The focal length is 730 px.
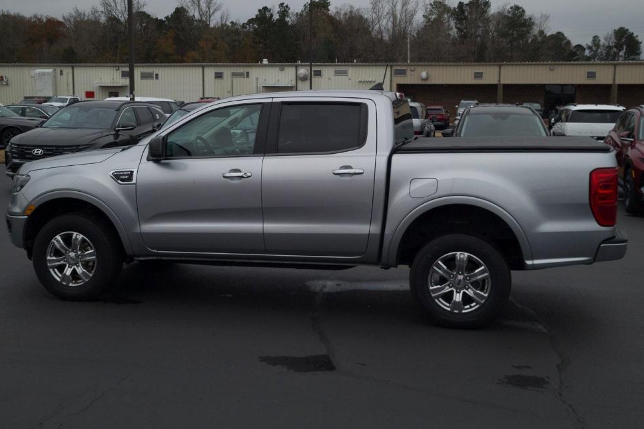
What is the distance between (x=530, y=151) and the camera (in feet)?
19.2

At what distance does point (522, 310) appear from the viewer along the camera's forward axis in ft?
22.1

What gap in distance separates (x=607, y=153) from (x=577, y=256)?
0.84m

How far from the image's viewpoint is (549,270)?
27.3ft

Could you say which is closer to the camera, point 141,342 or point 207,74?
point 141,342

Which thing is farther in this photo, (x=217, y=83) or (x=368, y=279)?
(x=217, y=83)

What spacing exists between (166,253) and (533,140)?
338 centimetres

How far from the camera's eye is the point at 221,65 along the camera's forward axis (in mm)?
52323

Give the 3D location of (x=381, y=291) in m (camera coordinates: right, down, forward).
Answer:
(0.60, 0.78, 7.41)

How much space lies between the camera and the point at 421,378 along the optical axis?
5.00 meters

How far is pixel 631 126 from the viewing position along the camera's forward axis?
1382cm

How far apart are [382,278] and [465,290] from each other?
201 cm

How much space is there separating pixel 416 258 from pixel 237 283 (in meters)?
2.34

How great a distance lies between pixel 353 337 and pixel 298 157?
1583 millimetres

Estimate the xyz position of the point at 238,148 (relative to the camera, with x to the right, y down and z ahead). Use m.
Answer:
(-0.74, -0.59, 6.48)

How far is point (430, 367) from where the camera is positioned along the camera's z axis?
5.21 m

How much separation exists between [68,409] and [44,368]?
2.62ft

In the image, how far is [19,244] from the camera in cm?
691

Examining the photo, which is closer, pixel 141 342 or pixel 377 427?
pixel 377 427

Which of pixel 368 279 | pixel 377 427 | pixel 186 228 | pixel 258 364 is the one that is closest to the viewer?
pixel 377 427

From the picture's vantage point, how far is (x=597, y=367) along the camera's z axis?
525 centimetres

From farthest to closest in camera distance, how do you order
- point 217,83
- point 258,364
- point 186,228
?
point 217,83 → point 186,228 → point 258,364

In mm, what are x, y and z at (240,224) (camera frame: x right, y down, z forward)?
(-709, 83, 6334)
